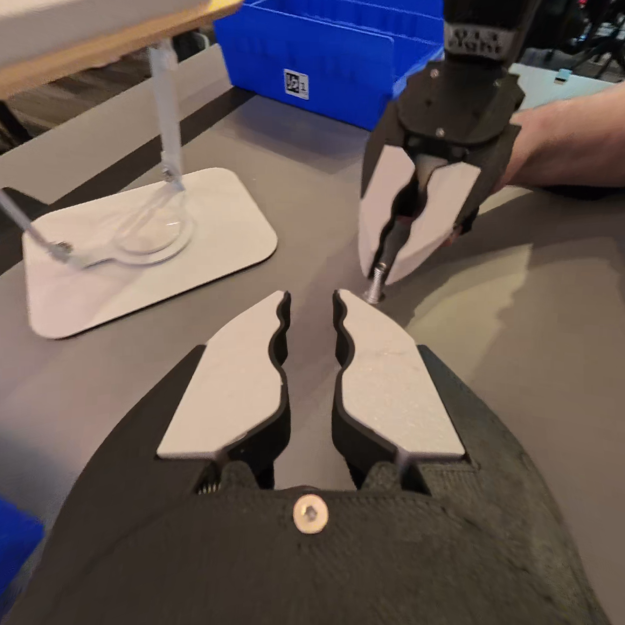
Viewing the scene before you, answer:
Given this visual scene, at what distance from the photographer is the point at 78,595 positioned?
0.130 feet

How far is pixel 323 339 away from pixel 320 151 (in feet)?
0.917

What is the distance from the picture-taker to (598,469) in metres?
0.192

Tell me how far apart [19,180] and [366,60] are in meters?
0.440

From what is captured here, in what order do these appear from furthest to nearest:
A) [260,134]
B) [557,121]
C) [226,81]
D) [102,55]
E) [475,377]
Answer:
[226,81], [260,134], [557,121], [475,377], [102,55]

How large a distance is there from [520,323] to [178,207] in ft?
1.177

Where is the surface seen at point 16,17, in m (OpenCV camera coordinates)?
(-0.126, -0.125, 0.122)

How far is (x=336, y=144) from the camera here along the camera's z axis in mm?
394

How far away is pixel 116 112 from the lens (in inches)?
16.70

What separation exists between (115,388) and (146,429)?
187mm

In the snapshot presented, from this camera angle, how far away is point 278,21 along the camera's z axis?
362 millimetres

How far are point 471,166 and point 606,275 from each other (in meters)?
0.221

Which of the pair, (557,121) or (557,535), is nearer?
(557,535)

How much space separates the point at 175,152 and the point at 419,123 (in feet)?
0.762

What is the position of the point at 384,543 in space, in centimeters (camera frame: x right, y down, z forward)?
(1.2, 3.7, 4.5)

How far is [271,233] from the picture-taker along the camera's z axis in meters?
0.299

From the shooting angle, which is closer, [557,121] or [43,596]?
[43,596]

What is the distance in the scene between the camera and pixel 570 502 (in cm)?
18.1

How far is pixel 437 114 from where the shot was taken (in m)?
0.190

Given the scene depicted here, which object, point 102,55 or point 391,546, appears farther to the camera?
point 102,55

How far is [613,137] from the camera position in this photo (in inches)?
10.53

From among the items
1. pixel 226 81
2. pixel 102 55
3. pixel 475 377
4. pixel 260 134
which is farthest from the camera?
pixel 226 81

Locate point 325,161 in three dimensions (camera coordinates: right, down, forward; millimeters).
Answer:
(17, -198, 373)
